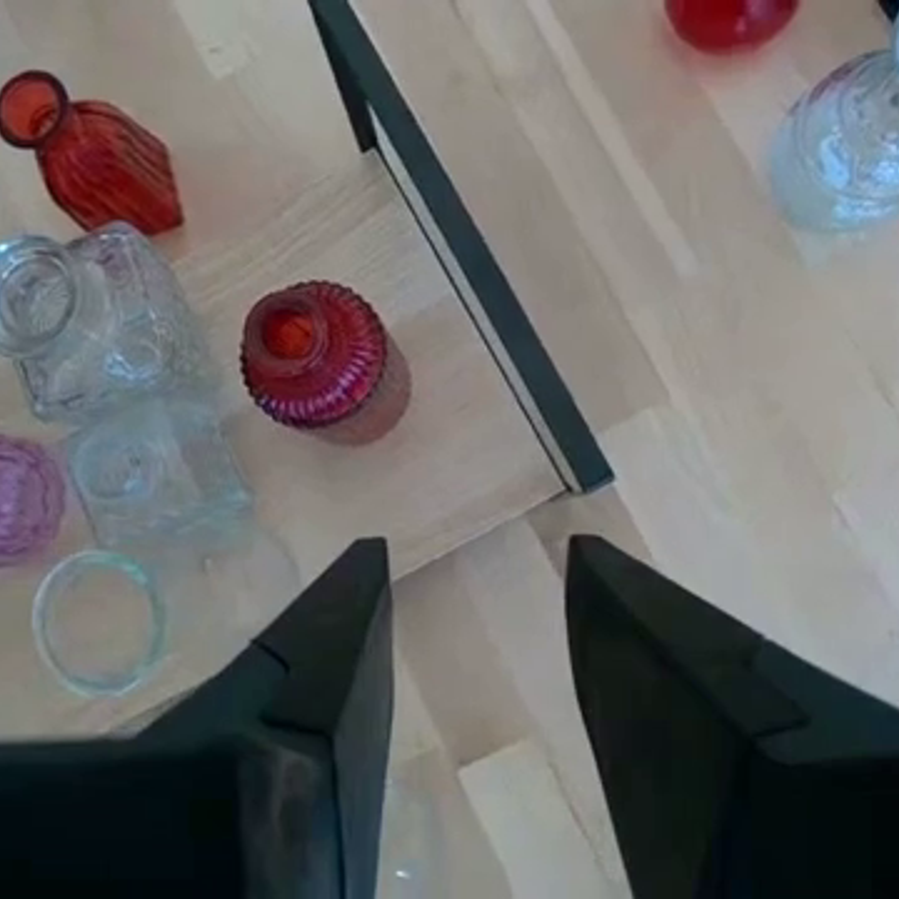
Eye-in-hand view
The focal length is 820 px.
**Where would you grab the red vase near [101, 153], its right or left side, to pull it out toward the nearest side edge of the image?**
left

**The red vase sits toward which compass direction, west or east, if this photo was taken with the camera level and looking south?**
east

